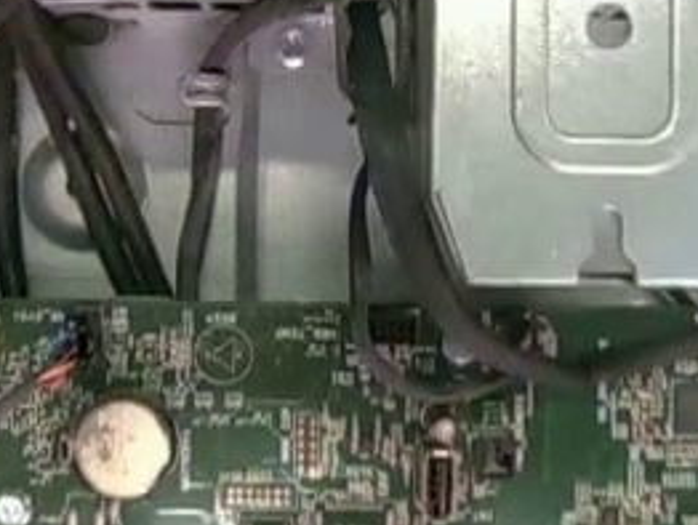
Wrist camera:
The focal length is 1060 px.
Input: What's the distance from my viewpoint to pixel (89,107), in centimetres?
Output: Maybe 23.0 cm.
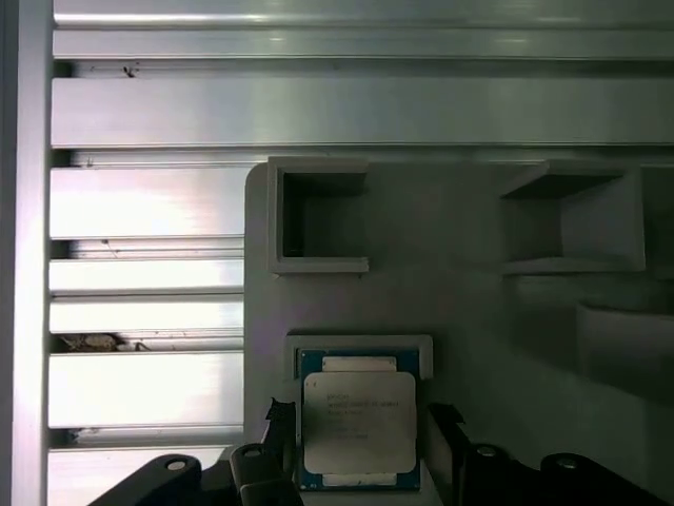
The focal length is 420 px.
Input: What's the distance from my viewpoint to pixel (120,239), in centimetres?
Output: Maybe 18.1 cm.
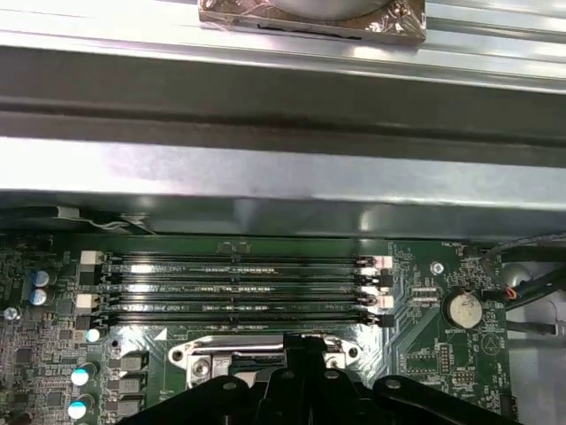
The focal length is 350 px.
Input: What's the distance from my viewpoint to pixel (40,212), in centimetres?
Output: Maybe 14.3 cm.
